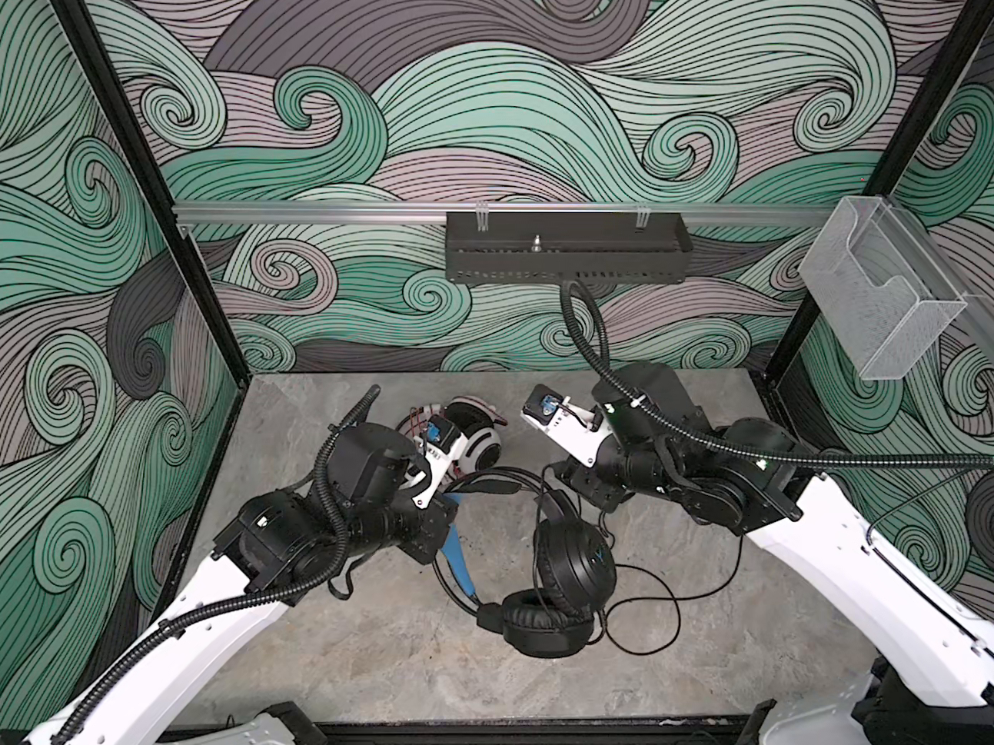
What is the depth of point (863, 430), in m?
1.013
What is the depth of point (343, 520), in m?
0.475
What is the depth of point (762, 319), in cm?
119.1
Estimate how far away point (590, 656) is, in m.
0.856
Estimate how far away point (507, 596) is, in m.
0.625
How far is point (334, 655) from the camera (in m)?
0.855
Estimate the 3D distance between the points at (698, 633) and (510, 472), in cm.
48.4
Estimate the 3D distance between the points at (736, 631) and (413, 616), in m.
0.511
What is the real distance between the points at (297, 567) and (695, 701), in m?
0.662
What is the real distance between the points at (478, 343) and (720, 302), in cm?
51.6
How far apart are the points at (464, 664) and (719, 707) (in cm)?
37.6
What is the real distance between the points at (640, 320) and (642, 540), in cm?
47.9
